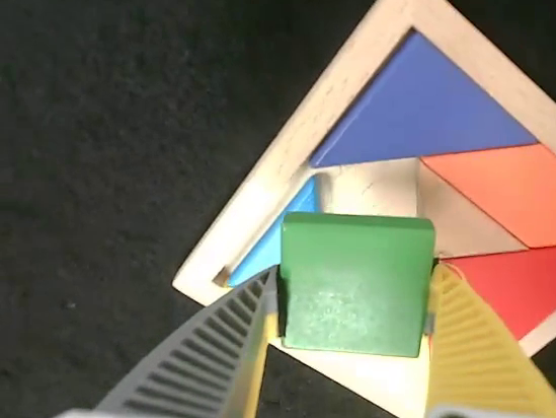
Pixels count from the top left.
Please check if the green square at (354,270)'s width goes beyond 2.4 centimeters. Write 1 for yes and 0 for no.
1
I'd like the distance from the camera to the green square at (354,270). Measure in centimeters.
11.6
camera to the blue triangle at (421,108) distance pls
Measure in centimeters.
12.9
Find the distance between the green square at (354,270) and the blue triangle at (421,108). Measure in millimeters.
49
